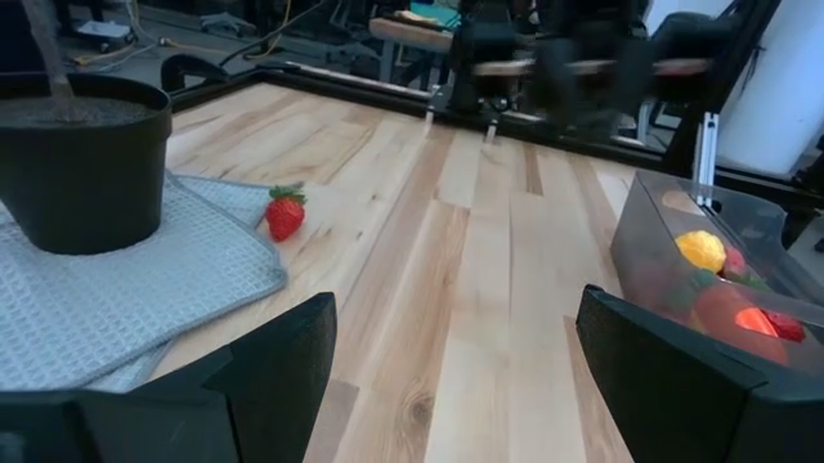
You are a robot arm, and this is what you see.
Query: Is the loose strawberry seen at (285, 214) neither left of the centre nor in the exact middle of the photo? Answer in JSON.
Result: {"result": "no"}
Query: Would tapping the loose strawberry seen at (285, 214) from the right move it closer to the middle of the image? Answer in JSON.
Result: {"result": "no"}
